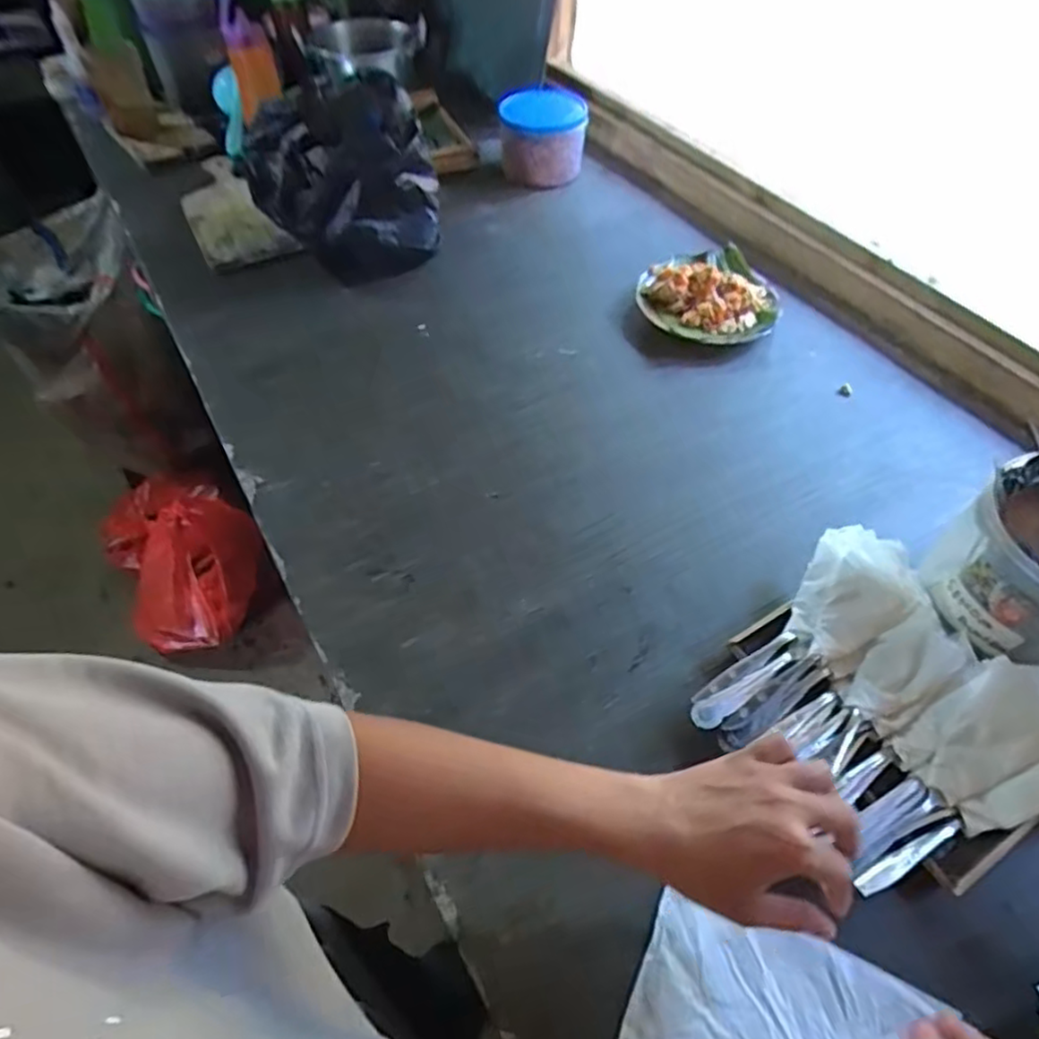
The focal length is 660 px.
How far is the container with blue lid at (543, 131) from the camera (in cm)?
106.9
